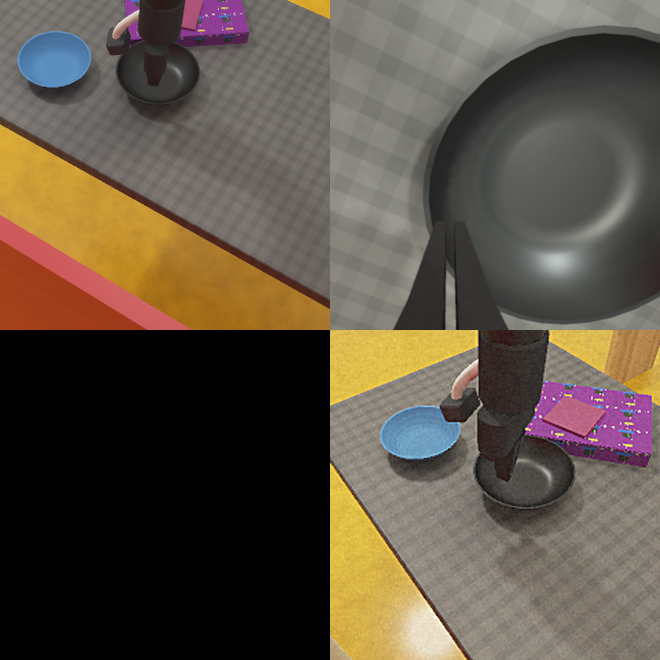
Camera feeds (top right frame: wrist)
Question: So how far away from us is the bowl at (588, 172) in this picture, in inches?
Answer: about 7.0in

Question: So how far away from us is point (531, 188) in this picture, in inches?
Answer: about 6.9in

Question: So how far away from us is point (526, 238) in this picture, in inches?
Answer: about 7.3in

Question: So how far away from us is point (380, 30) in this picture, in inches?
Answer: about 5.6in

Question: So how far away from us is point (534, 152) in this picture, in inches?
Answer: about 6.7in

